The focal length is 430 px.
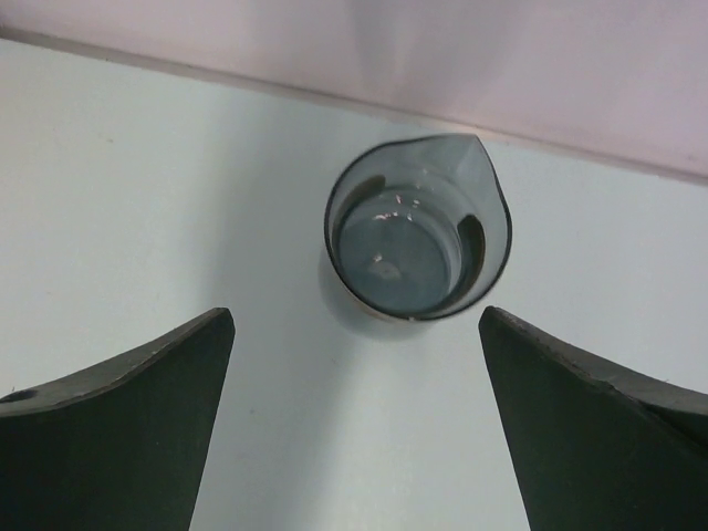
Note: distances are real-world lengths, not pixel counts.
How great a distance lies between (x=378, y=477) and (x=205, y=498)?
0.109m

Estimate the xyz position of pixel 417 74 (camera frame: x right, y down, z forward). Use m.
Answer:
(0.037, -0.120, 0.268)

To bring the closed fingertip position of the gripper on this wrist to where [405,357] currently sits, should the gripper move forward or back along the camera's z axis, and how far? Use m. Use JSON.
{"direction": "forward", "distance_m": 0.136}

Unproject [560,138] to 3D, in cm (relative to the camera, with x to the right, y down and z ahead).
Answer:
(14.3, -9.2, 30.4)

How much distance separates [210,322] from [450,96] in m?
0.227

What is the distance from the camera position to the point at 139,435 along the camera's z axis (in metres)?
0.088

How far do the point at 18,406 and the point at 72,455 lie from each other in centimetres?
1.2

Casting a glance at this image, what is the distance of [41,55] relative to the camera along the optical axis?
31.2 cm

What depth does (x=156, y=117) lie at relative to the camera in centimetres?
30.7

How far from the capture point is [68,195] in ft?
0.969

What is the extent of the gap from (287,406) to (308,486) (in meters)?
0.051

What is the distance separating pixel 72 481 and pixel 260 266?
0.749ft

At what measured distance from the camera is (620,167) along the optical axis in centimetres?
31.4

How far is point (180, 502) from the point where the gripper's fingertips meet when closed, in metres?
0.074

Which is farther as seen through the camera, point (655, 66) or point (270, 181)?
point (270, 181)

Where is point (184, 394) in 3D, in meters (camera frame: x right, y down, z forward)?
(-0.045, 0.032, 0.110)

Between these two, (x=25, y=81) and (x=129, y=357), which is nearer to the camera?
(x=129, y=357)

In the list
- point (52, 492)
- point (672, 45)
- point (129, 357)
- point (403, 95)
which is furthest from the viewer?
point (403, 95)

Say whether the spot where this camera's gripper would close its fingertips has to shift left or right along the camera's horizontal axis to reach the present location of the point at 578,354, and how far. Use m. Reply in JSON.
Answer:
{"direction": "right", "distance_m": 0.051}

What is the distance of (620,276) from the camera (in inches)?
11.85

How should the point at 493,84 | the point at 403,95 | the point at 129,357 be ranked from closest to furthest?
the point at 129,357, the point at 493,84, the point at 403,95

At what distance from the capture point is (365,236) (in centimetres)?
29.5

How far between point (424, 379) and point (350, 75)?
0.674 feet

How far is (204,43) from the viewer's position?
0.923 ft

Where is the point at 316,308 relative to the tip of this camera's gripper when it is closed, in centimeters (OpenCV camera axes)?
(-2.7, 1.0, 14.0)

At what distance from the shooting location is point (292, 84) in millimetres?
306

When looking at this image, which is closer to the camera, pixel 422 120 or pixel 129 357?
pixel 129 357
